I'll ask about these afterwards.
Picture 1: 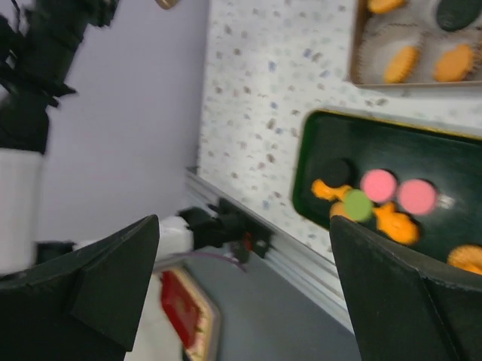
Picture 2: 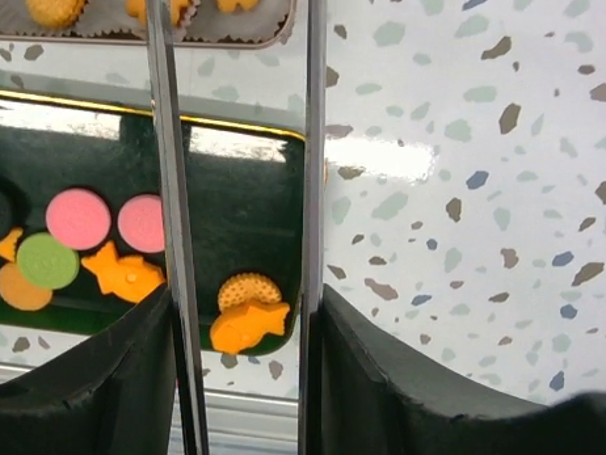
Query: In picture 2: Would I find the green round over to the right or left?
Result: Left.
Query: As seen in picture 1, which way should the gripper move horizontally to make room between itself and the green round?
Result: Left.
